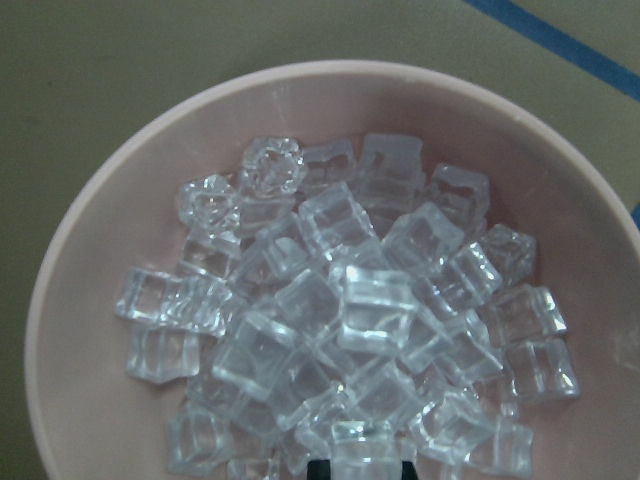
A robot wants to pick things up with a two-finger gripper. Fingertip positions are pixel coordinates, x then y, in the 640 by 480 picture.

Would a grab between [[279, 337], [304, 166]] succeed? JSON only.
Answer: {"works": false, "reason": "misses"}

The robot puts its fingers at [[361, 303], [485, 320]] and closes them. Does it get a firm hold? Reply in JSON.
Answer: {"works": false, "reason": "finger_hits_object"}

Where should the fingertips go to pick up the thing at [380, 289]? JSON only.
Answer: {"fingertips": [[307, 294], [431, 312]]}

